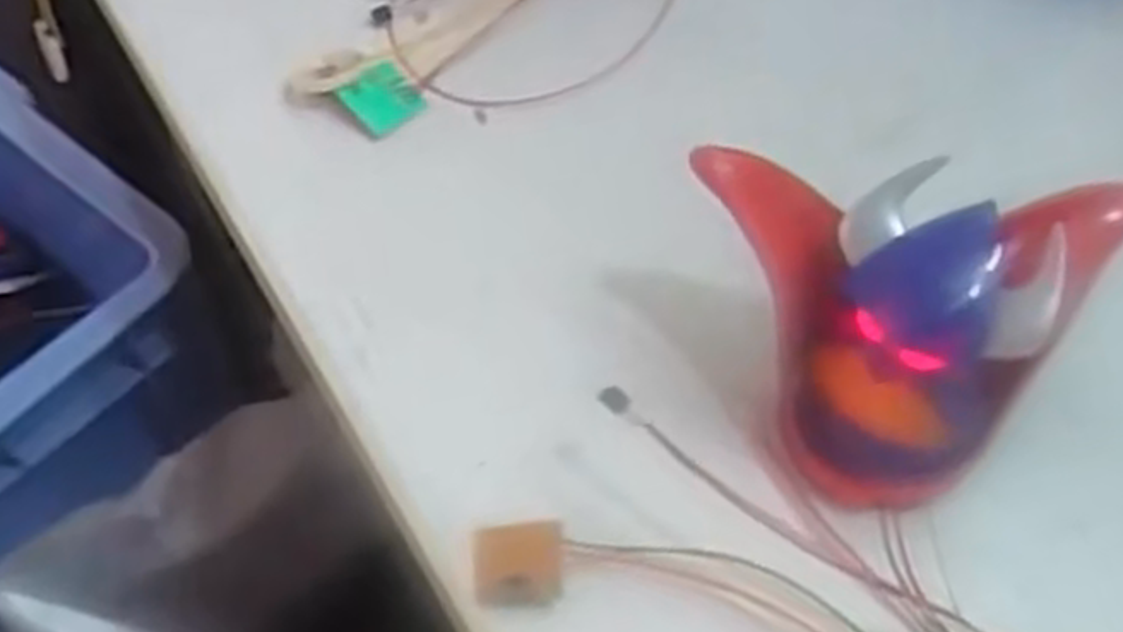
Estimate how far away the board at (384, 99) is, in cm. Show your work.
Edges: (356, 74), (405, 125)
Actual size: about 2.5 cm
Apparent size = sqrt((405 - 356)^2 + (125 - 74)^2) = 71 px
Focal length: about 1270 px
Depth = focal length * actual size / apparent size = 1270 * 2.5 / 71 = 44.7 cm
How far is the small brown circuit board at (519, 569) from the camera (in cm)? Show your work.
Edges: (472, 563), (566, 563)
Actual size: about 2.6 cm
Apparent size = 566 - 472 = 94 px
Depth = focal length * actual size / apparent size = 1270 * 2.6 / 94 = 35.1 cm
